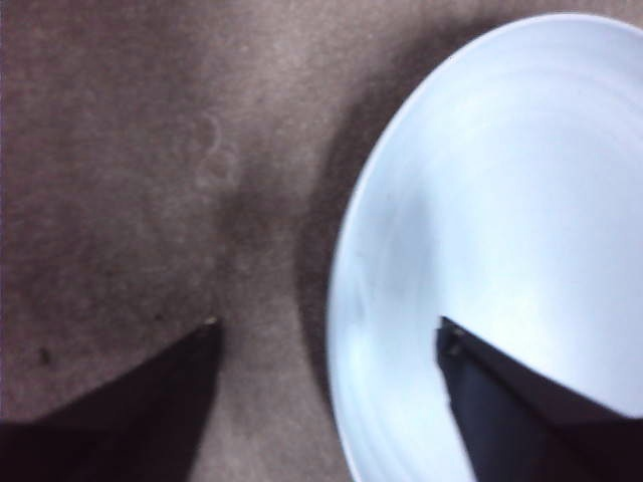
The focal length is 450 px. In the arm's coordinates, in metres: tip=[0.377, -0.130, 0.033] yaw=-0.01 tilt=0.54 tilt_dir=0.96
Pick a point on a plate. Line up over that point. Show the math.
Plate: pixel (494, 218)
Going straight down, the gripper lands at: (327, 349)
Offset right in the image ~ 0.074 m
Offset up in the image ~ 0.042 m
Image right, in the arm's axes = (cos(yaw), sin(yaw)) = (cos(-0.01), sin(-0.01)) = (1.000, -0.010)
Image up, in the arm's axes = (-sin(yaw), cos(yaw)) = (0.010, 1.000)
Move = offset right * image right + offset up * image up = 0.074 * (1.000, -0.010) + 0.042 * (0.010, 1.000) = (0.074, 0.041) m
Goal = tip + move = (0.377, -0.130) + (0.074, 0.041) = (0.451, -0.089) m
Length of the move = sqrt(0.074**2 + 0.041**2) = 0.085 m
Lined up already (within 0.02 m)? 0.085 >= 0.02, so no
